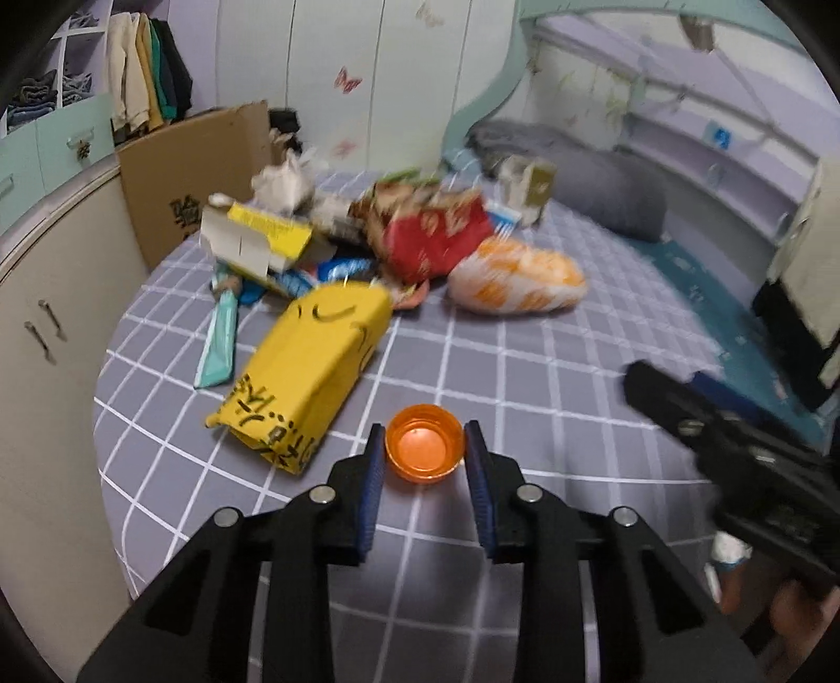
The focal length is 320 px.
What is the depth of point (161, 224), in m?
0.690
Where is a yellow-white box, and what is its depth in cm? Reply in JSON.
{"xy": [262, 236], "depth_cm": 17.5}
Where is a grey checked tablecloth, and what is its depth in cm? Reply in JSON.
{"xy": [550, 368], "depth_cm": 18.8}
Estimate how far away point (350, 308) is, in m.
0.140
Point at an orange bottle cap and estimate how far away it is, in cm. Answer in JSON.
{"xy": [423, 448], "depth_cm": 11.7}
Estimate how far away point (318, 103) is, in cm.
109.8
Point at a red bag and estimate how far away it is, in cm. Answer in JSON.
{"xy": [436, 239], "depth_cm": 21.8}
